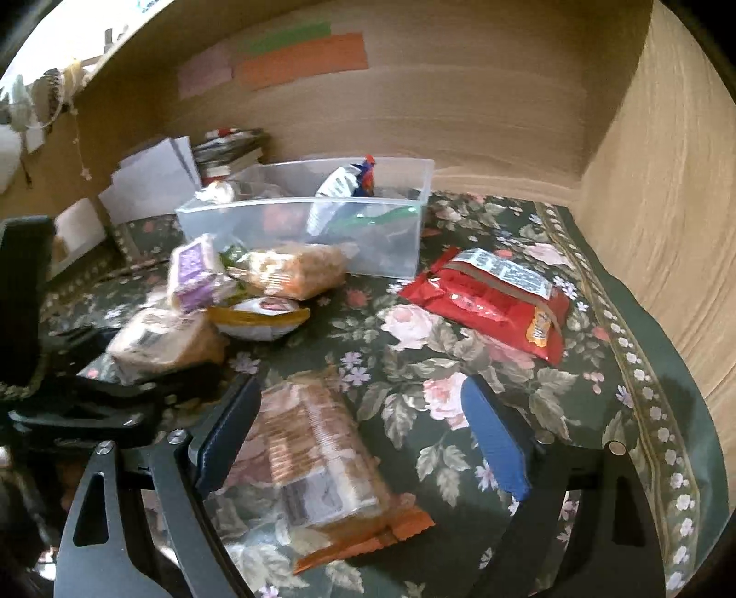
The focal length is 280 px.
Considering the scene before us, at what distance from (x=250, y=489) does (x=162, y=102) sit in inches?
27.24

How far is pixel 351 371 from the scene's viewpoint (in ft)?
0.537

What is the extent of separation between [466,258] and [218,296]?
17.9cm

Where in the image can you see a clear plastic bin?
[391, 257]

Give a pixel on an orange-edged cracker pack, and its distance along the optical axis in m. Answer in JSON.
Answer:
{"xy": [317, 464], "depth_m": 0.092}

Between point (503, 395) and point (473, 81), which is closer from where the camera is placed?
point (503, 395)

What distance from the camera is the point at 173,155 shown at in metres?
0.325

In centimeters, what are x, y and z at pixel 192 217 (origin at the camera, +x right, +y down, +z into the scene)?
(-17.4, -9.1, 24.7)

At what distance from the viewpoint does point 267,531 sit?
88 millimetres

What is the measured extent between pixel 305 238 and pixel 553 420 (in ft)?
0.742

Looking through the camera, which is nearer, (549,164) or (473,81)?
(473,81)

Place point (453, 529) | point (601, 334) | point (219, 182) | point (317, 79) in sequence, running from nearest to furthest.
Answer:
1. point (453, 529)
2. point (601, 334)
3. point (219, 182)
4. point (317, 79)

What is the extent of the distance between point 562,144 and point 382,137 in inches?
10.52

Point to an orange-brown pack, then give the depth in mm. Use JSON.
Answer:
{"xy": [294, 271], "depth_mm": 172}

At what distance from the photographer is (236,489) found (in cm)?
10.5

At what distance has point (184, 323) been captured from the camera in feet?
0.514

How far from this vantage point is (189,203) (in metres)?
0.259

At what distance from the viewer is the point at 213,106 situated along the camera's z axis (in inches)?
14.90

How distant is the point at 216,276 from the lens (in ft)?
0.540

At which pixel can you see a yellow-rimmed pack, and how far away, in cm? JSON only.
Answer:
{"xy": [257, 317], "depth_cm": 16.6}

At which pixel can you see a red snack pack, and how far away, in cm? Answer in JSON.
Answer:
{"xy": [487, 299], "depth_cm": 17.4}

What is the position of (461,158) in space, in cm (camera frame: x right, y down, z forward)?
(14.4, -20.9, 35.0)
